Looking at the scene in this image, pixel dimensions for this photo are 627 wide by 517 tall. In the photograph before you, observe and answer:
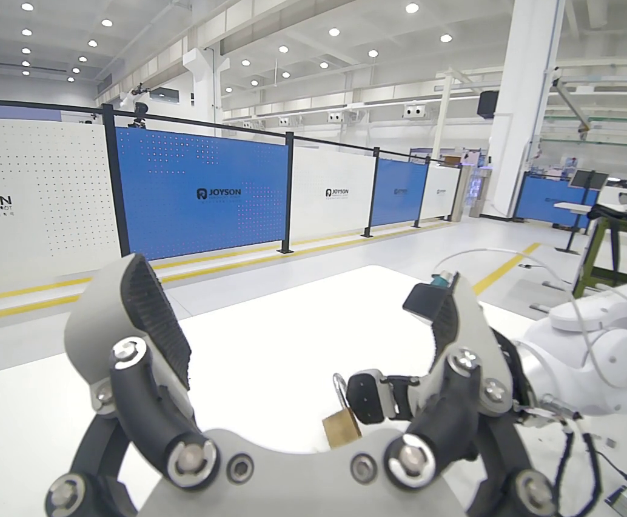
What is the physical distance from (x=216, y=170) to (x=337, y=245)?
61.87 inches

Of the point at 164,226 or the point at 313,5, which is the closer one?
the point at 164,226

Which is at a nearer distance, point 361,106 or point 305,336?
point 305,336

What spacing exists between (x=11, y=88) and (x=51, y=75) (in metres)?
0.910

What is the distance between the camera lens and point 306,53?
6.455 meters

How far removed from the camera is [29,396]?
345 millimetres

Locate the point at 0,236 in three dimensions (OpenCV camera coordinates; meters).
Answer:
(-1.783, -0.127, 1.522)

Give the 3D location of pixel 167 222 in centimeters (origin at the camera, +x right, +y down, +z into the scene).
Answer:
(-109.7, -27.4, 216.2)

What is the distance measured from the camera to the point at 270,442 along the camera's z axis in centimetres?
32.3

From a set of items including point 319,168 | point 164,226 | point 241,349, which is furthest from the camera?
point 319,168

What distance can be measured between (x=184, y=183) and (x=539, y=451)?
2369mm

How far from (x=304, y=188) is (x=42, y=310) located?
229.9 centimetres

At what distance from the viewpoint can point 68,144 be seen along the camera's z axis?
1636 millimetres

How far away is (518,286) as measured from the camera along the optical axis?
2.716m

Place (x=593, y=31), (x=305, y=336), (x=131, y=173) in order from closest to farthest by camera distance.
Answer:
(x=305, y=336) → (x=131, y=173) → (x=593, y=31)

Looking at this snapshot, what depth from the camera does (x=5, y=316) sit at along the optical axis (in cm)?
145.9

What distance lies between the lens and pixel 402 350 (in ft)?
1.713

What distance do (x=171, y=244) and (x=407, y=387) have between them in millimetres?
2290

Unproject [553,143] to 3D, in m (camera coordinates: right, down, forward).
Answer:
(4.704, -2.250, 5.492)

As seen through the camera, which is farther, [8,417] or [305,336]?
[305,336]

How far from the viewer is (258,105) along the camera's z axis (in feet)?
22.283

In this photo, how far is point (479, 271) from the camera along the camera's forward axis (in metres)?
2.967

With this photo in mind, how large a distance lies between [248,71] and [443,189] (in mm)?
5439
